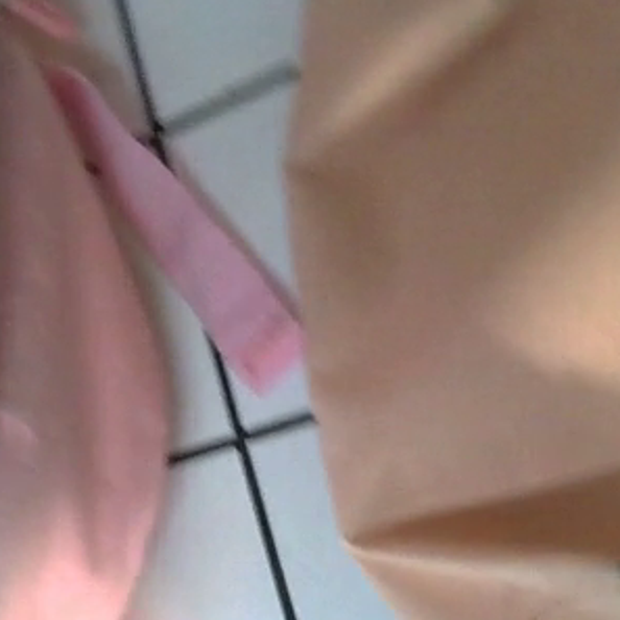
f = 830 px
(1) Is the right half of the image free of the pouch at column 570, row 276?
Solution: no
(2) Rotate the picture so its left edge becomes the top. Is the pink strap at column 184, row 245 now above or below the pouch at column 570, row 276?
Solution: above
